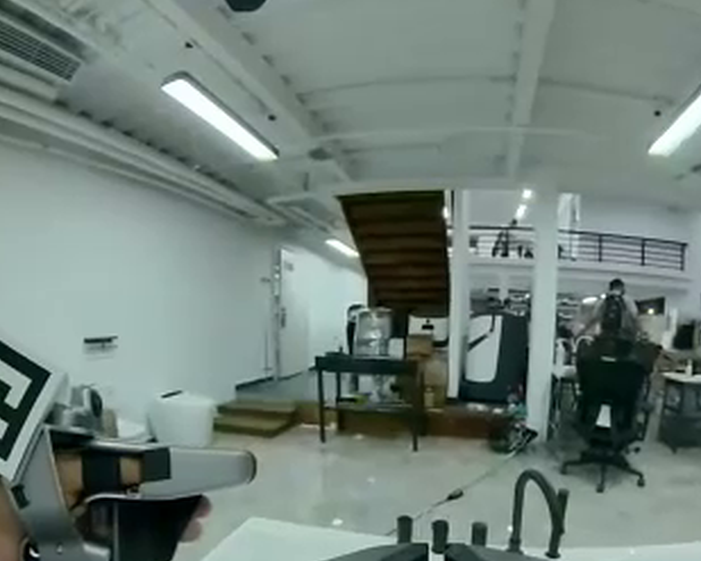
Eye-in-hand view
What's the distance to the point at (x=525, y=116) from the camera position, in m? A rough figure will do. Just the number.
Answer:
2.29
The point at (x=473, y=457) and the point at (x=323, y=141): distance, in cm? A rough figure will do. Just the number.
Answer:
297
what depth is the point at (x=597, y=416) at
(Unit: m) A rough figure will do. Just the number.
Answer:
1.82
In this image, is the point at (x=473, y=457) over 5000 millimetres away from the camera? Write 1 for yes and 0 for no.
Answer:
0
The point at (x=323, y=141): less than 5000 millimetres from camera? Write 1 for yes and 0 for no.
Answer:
1
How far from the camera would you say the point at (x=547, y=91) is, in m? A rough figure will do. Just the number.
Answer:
2.16
